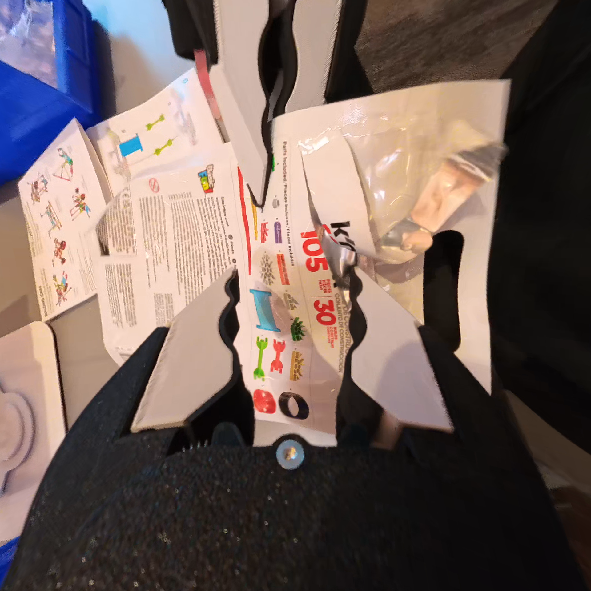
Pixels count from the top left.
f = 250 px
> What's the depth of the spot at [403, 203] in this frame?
I'd say 109 millimeters.
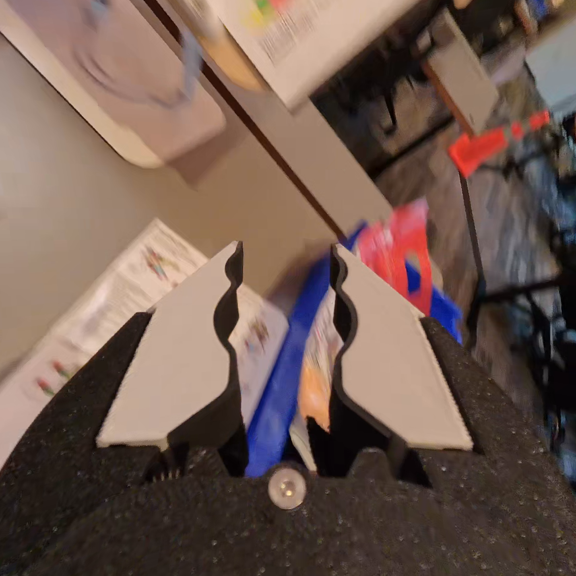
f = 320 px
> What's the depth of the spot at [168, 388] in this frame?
I'd say 72 millimeters.
